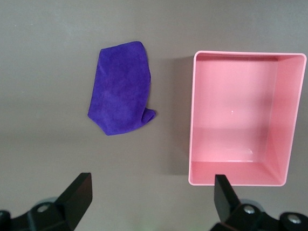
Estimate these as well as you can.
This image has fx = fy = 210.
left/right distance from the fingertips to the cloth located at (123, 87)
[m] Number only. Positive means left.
0.108
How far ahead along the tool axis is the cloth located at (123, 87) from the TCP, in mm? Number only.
400
